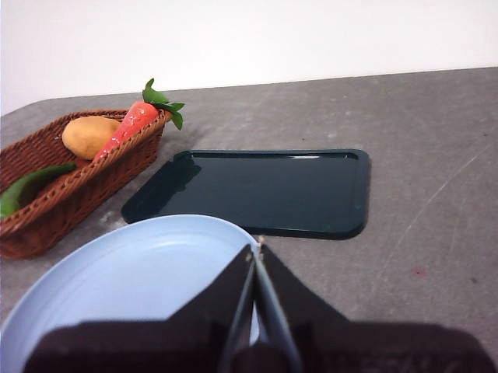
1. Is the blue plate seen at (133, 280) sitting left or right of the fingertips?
From what I can see, left.
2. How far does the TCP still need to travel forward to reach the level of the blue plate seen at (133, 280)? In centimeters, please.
14.6 centimeters forward.
